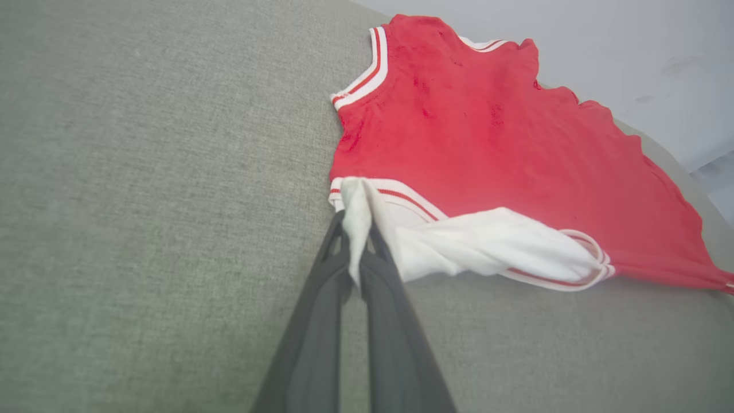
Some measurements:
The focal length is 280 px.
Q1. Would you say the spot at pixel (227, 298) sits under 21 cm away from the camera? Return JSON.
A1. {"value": true}

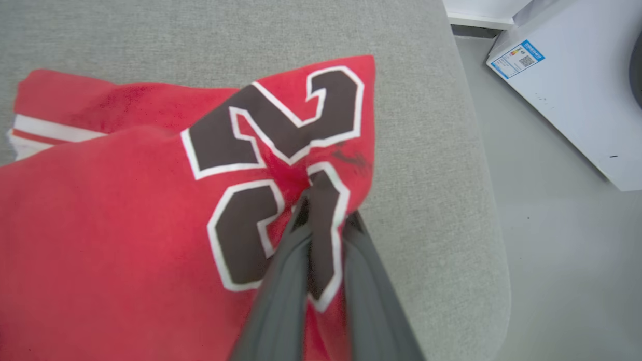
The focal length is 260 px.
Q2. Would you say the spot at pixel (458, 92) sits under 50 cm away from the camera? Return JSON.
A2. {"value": true}

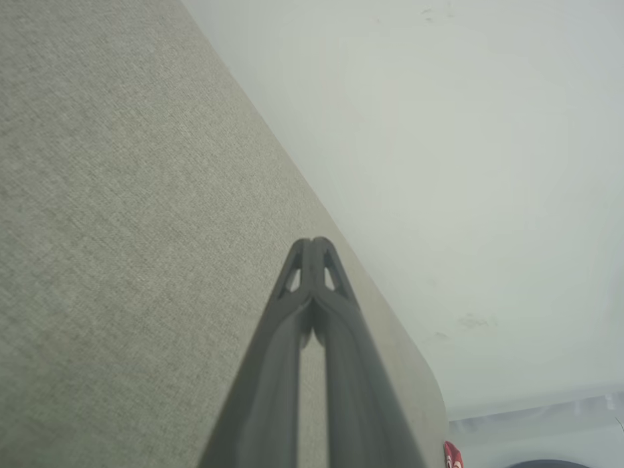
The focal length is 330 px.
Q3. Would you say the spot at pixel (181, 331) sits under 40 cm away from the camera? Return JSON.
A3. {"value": true}

